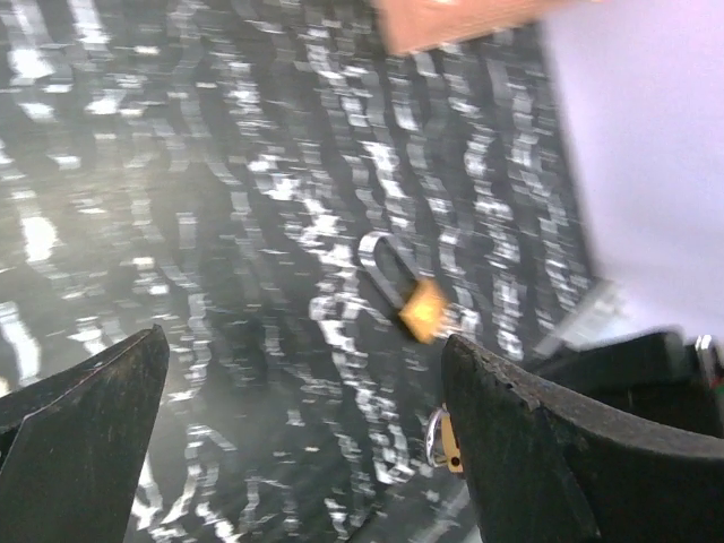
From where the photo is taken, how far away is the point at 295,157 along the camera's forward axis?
42.7 centimetres

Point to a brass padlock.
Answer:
[441, 437]

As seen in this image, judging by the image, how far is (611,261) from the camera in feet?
2.75

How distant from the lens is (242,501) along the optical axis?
380mm

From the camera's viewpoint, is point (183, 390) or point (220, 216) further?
point (220, 216)

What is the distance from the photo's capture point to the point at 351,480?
460mm

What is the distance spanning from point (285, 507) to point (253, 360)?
132 millimetres

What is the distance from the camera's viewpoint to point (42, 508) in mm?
73

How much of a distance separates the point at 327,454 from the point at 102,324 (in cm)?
23.3

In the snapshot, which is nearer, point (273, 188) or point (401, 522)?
point (273, 188)

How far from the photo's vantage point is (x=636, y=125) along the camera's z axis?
2.399ft

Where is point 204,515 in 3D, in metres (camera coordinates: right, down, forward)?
(-0.120, 0.186, 0.357)

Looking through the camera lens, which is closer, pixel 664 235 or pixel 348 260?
pixel 348 260

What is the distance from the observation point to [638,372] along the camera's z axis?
23.8 centimetres

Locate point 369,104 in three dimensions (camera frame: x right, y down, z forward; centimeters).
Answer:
(0.6, -16.6, 49.2)

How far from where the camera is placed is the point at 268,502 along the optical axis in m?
0.40

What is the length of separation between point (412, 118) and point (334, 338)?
0.832 ft

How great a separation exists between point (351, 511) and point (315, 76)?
1.333ft
